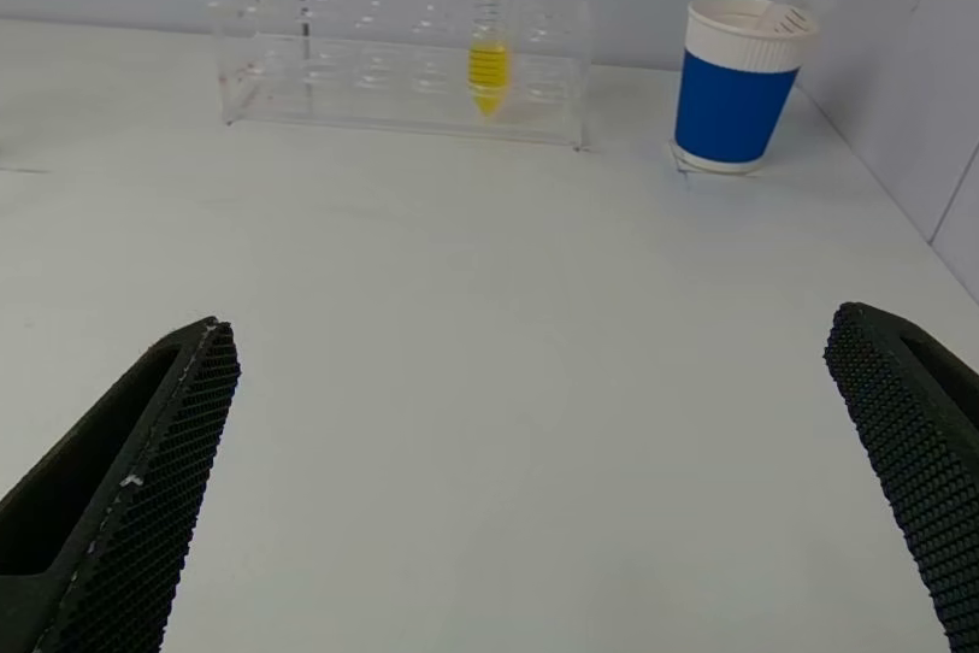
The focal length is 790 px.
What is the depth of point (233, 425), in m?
0.295
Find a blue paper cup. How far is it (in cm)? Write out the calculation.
Pixel: (741, 58)
Opposite edges: (682, 78), (789, 91)
Size in the image = √((789 − 682)² + (91 − 78)²) = 108 px
True size ≈ 6.3 cm
Depth = focal length × true size / size in the image = 790 × 6.3 / 108 = 46.1 cm
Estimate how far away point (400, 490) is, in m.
0.278
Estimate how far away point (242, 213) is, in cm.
42.1
